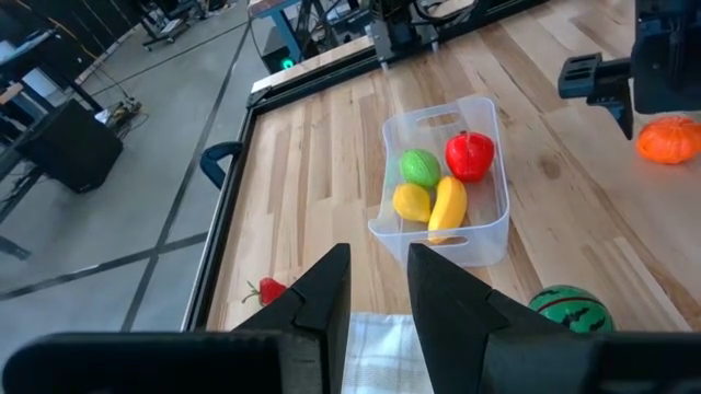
The lemon seen at 410,200 is located 0.306 meters from the end effector's fingertips.
The red fruit seen at 471,146 is located 0.322 meters from the end effector's fingertips.
The banana seen at 451,193 is located 0.307 meters from the end effector's fingertips.
The green fruit seen at 420,165 is located 0.336 meters from the end effector's fingertips.
